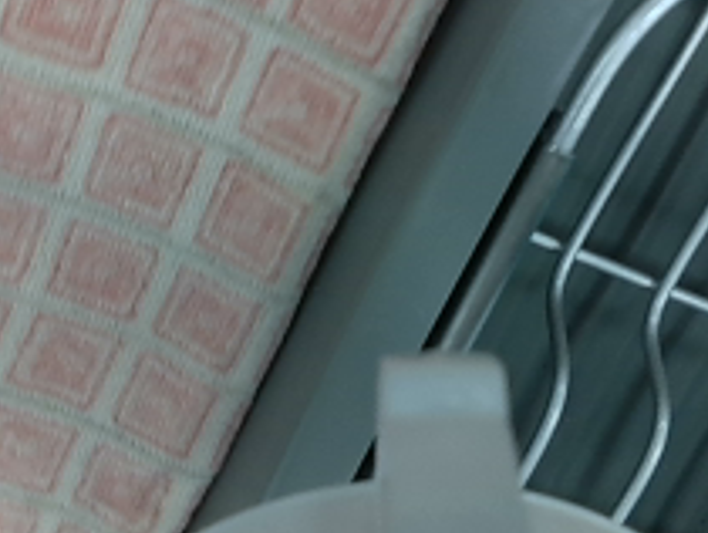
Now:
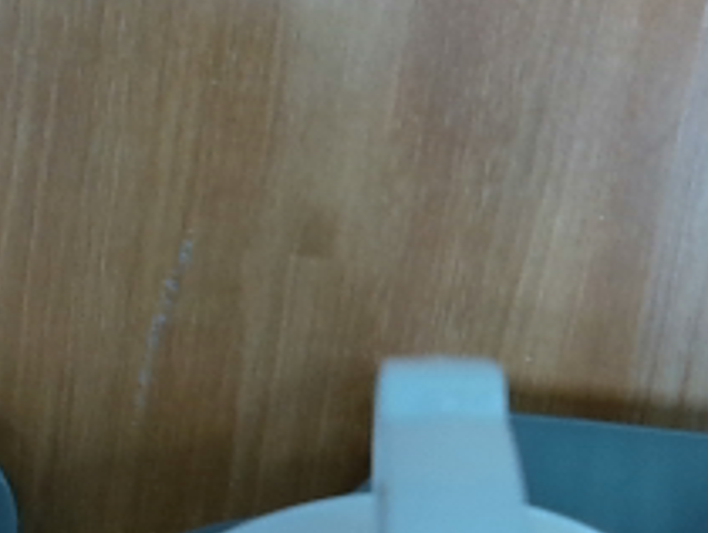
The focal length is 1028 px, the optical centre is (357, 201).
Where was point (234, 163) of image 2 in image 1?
out of view
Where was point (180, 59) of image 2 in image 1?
out of view
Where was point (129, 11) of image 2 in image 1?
out of view
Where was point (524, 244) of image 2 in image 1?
out of view
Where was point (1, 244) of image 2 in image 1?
out of view
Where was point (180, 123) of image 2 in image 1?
out of view
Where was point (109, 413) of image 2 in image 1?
out of view
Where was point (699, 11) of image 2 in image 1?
out of view
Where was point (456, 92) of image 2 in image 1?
out of view
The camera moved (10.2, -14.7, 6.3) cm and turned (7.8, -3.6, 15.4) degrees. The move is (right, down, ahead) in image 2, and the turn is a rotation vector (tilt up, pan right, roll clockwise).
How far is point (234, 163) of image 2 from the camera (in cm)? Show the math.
Same point in image 1: out of view, so can't triangulate
Estimated depth: about 21.6 cm
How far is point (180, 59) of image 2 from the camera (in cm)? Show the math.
Same point in image 1: out of view, so can't triangulate
Estimated depth: about 21.0 cm
